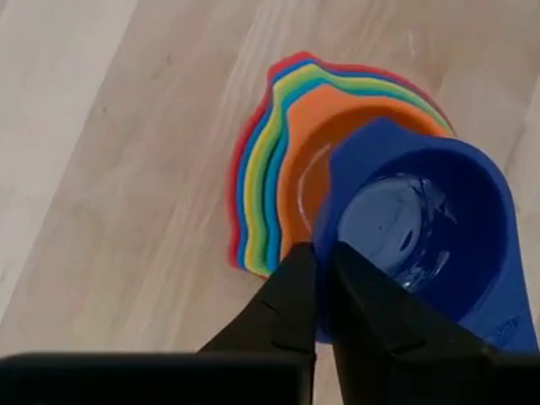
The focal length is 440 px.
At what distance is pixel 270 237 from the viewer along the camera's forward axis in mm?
130

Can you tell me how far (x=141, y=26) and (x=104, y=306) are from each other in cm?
12.0

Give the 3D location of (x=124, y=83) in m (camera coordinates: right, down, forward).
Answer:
(-0.062, -0.050, 0.188)

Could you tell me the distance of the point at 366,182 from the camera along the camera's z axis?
11.2cm

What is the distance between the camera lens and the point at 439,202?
0.12 metres

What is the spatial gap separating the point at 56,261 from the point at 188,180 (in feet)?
0.21

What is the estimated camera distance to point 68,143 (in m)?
0.19

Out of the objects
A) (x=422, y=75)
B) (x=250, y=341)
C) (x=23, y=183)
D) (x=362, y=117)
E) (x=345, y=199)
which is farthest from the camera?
(x=422, y=75)

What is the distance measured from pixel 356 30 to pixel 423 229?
0.12 metres

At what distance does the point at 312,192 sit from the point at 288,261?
3.5 centimetres

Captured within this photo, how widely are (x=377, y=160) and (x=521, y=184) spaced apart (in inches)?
5.87

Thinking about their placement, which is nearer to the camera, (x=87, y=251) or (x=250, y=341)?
(x=250, y=341)

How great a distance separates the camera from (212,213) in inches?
7.67

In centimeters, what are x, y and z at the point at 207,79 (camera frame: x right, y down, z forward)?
(-2.7, -5.4, 19.2)

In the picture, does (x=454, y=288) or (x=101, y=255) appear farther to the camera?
(x=101, y=255)

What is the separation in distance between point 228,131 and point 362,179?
0.10 meters

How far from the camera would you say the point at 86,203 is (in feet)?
0.62

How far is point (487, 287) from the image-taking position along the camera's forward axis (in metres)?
0.11

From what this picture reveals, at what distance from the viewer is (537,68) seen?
213 mm

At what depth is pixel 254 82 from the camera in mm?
195

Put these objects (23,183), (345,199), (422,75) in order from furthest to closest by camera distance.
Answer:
(422,75), (23,183), (345,199)

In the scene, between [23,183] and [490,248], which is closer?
[490,248]

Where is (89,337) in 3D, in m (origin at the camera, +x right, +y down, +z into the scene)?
(-0.076, 0.057, 0.190)
